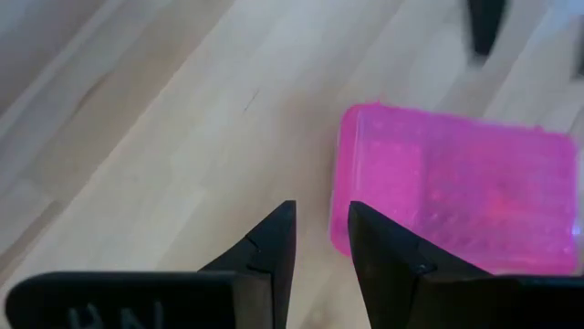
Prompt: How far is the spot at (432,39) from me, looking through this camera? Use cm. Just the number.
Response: 32.4

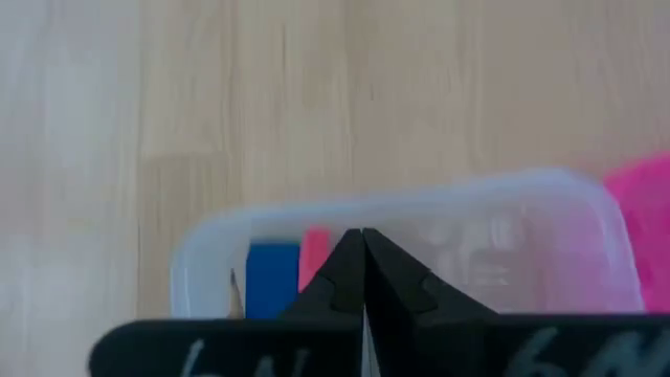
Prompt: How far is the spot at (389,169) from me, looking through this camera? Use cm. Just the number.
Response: 13.7

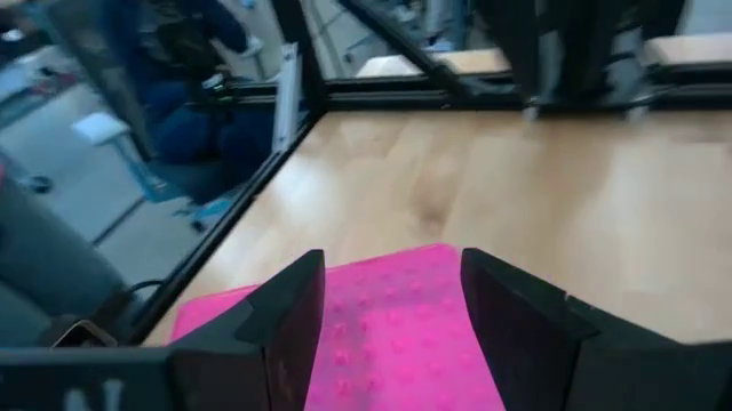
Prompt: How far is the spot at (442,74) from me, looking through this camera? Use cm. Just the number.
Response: 48.9

